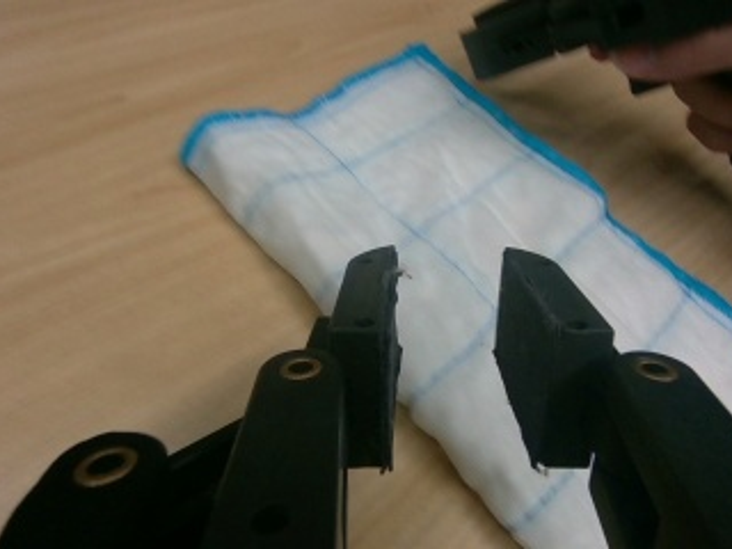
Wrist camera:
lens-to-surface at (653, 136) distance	10.7 in.
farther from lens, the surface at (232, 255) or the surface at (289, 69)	The surface at (289, 69).
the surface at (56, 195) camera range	7.6 in.
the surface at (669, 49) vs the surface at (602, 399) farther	The surface at (669, 49).
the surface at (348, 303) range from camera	3.2 in.
